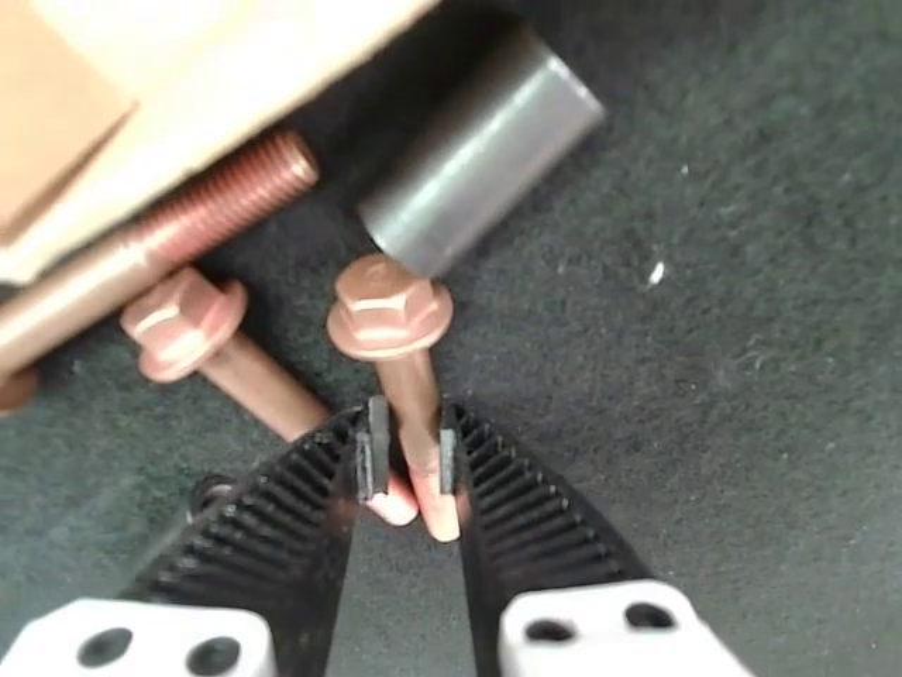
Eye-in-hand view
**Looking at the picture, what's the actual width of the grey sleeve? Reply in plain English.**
The grey sleeve measures 1.7 centimeters across.

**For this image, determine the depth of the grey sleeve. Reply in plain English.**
The range from the camera to the grey sleeve is 8.8 centimeters.

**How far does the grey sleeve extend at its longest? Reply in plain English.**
Measured end to end, the grey sleeve is approximately 3.6 centimeters.

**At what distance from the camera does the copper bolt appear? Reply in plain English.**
The depth of the copper bolt is 9.9 centimeters.

